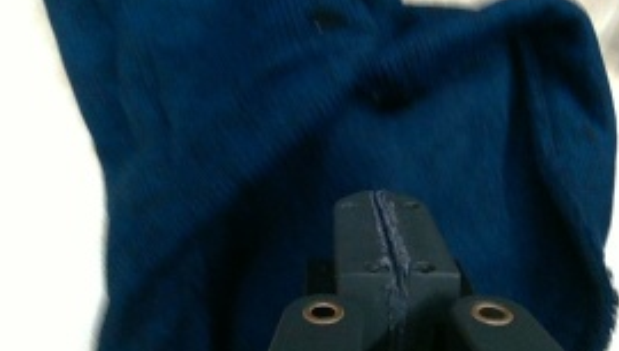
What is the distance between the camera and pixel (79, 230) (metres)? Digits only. 0.18
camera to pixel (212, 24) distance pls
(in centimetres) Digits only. 18
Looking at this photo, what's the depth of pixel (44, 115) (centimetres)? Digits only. 19
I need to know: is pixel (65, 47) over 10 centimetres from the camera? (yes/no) yes
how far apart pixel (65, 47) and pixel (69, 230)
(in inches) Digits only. 3
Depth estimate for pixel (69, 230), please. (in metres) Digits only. 0.18
